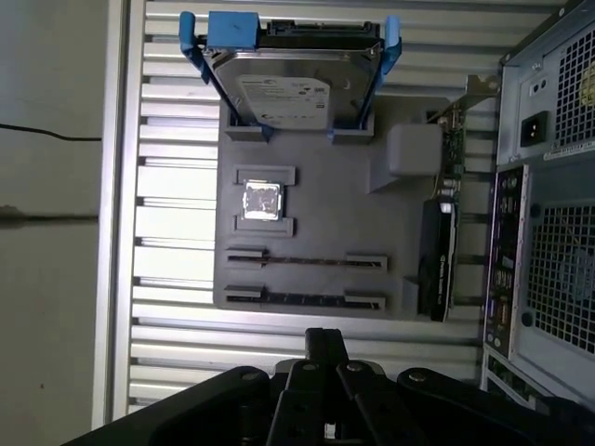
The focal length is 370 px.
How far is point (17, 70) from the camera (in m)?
1.18
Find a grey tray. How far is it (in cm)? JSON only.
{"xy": [317, 176], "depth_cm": 34.2}
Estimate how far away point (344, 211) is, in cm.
34.1
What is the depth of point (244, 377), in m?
0.11
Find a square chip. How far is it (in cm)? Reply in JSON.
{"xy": [260, 201], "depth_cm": 33.3}
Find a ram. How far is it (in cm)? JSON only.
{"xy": [308, 262], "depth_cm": 34.1}
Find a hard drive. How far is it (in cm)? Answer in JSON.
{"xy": [288, 88], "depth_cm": 24.2}
